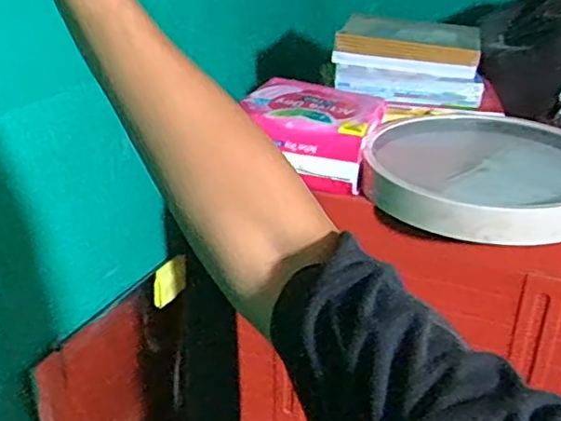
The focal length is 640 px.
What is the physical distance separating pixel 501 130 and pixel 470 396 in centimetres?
64.1

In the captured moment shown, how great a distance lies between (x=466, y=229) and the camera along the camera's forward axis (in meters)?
0.678

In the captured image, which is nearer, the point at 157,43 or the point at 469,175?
the point at 157,43

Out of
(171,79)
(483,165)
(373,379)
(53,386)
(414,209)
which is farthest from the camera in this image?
(53,386)

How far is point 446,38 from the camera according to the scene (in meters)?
0.936

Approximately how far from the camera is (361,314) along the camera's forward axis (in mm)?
303

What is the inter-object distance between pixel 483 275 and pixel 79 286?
0.511 metres

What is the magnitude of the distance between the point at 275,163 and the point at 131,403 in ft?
3.462

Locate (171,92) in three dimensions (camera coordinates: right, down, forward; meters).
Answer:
(-0.060, -0.064, 0.350)

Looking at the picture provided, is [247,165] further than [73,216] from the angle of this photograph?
No

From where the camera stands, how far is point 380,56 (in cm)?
94.6

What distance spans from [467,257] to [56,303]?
0.523 m

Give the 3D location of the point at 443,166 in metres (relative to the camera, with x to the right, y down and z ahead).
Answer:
(0.203, -0.055, 0.797)

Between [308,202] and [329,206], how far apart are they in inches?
16.43

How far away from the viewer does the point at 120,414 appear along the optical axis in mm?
1285

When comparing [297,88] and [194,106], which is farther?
[297,88]

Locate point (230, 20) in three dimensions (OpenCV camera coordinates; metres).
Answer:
(-0.088, -0.332, 1.121)

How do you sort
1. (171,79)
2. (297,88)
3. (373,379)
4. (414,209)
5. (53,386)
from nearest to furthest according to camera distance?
(373,379) < (171,79) < (414,209) < (297,88) < (53,386)

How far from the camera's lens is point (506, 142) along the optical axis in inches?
32.65

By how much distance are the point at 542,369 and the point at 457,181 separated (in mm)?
259

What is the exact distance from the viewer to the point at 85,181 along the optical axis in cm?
78.4

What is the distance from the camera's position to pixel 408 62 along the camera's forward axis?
0.929 metres

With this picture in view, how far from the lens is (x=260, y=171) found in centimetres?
35.7
